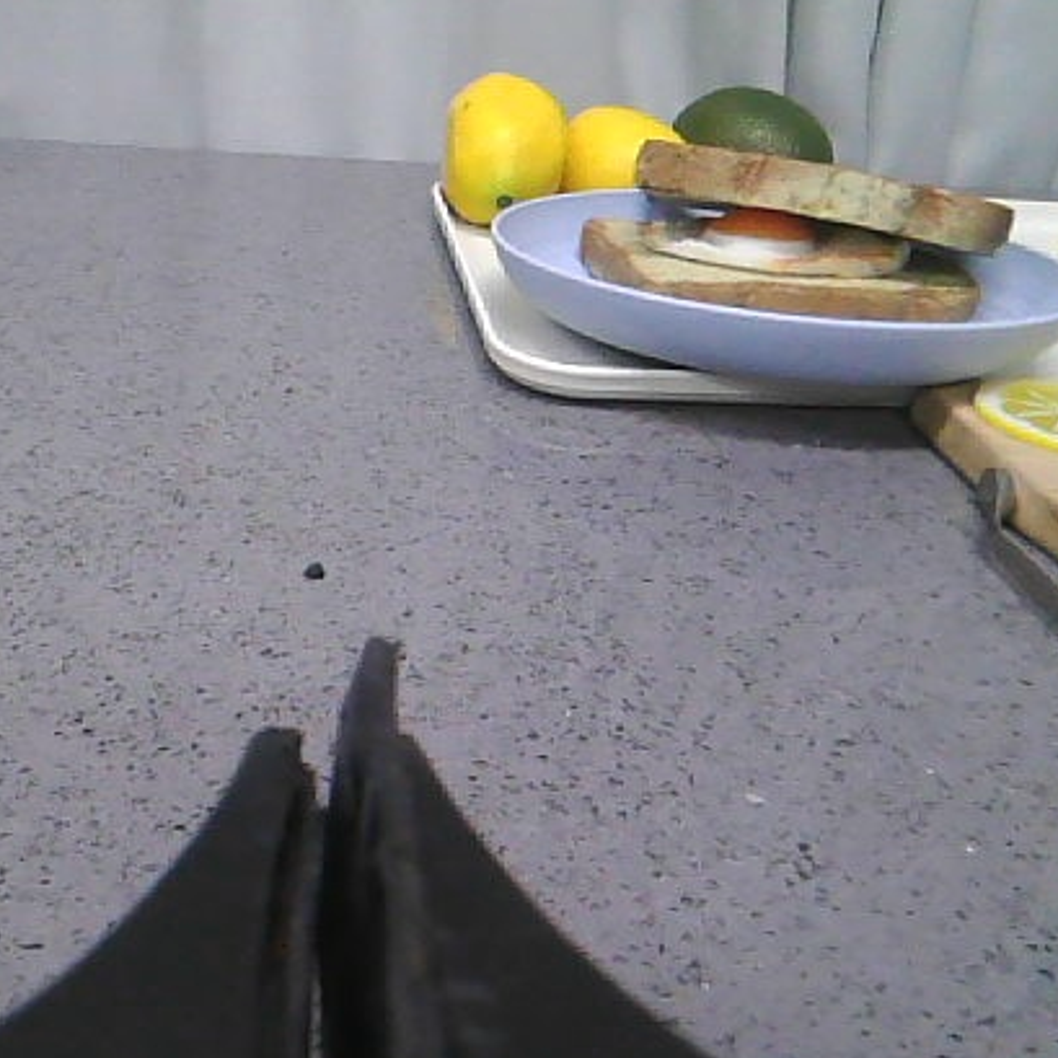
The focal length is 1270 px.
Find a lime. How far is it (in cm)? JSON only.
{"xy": [754, 120], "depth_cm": 61.8}
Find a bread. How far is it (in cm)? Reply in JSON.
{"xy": [932, 288], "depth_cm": 48.2}
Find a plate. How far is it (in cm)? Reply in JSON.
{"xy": [1012, 275], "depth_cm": 50.8}
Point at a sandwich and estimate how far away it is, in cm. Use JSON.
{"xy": [766, 231], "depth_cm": 49.0}
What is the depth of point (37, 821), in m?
0.256
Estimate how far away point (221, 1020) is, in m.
0.070
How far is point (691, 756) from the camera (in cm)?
28.6
